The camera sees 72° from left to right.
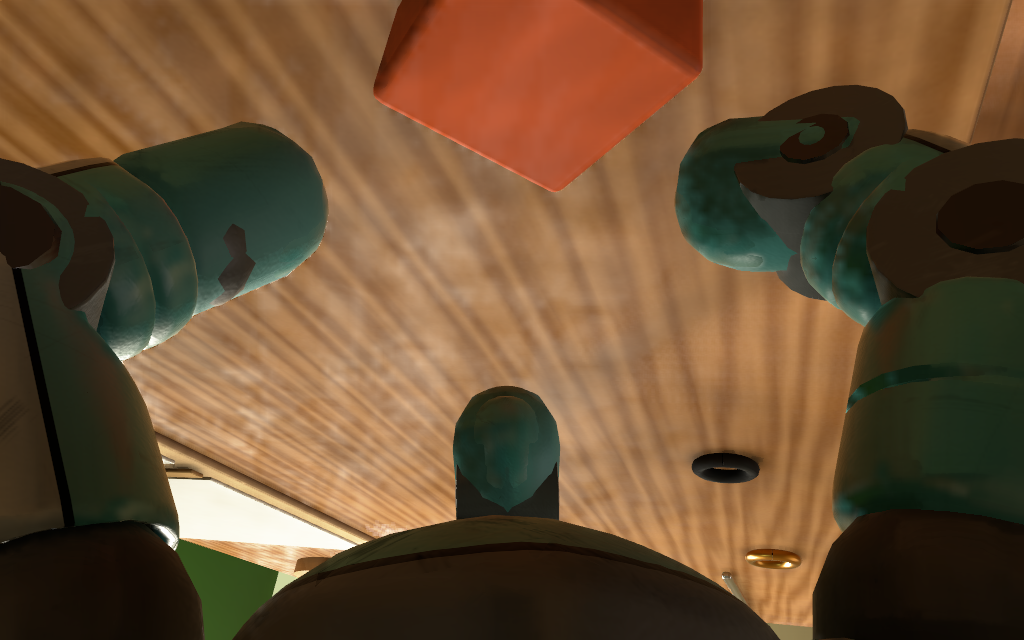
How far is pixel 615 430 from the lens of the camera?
389 mm

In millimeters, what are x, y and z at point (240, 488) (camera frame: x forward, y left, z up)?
(608, 234, -145)

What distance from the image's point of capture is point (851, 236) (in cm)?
8.1

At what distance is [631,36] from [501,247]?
0.124 meters

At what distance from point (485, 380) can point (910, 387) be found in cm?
29.2

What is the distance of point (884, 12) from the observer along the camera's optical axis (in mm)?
150

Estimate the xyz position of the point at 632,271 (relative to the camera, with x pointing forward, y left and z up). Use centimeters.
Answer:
(24.9, -4.2, 1.7)

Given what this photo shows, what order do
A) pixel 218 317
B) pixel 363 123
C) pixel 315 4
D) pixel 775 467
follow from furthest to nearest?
pixel 775 467, pixel 218 317, pixel 363 123, pixel 315 4

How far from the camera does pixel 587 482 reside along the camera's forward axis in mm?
484

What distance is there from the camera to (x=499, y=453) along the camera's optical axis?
0.140m

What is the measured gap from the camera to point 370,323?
1.023 ft

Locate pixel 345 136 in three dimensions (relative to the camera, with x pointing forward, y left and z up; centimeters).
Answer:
(20.6, 4.9, 5.4)

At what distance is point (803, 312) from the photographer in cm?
25.8

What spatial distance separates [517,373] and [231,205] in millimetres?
255

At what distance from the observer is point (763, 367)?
0.300 meters

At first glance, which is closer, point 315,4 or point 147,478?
point 147,478

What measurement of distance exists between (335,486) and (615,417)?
31.0cm

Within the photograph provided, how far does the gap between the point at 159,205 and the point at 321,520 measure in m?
0.659

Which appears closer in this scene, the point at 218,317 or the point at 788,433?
the point at 218,317

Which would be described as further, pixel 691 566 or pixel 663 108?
pixel 691 566

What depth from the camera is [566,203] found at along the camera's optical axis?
0.220m

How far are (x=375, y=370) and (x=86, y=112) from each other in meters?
0.181

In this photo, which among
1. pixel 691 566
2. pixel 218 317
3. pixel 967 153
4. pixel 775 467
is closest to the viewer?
pixel 967 153
